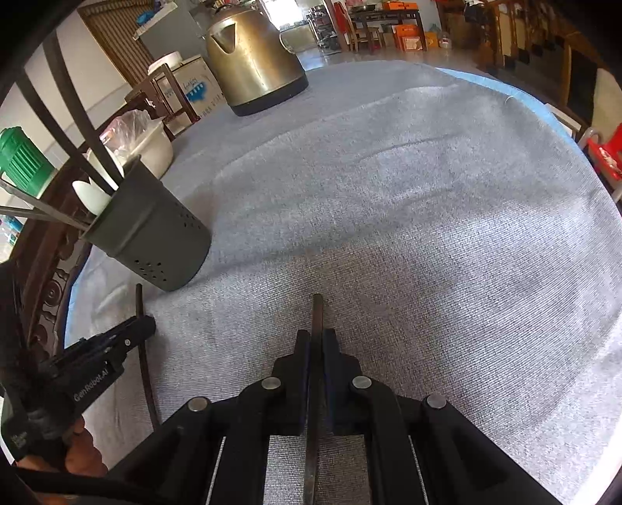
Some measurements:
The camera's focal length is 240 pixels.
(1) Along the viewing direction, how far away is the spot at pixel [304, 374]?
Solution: About 8.1 cm
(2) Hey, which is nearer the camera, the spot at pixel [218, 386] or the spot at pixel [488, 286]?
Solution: The spot at pixel [488, 286]
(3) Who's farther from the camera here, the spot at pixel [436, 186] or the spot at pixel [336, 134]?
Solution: The spot at pixel [336, 134]
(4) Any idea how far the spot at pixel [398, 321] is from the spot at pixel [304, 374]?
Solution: About 7.2 cm
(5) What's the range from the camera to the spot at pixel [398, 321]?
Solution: About 13.1 cm
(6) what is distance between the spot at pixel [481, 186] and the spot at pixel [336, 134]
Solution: About 16.4 cm
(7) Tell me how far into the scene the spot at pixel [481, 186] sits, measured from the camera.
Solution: About 14.9 cm
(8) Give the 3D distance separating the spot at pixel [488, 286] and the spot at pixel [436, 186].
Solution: About 8.9 cm
